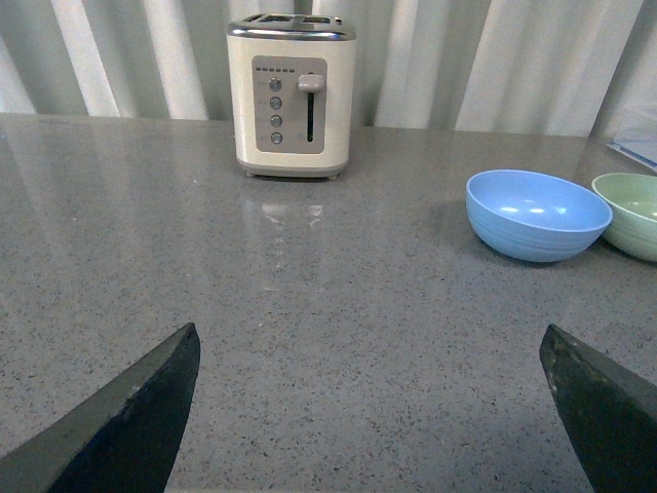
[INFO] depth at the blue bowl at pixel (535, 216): 45cm
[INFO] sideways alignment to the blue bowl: 22cm right
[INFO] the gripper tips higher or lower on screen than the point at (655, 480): higher
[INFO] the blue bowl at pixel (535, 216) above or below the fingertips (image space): above
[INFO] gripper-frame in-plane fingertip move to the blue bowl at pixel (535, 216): 22cm right; 12cm down
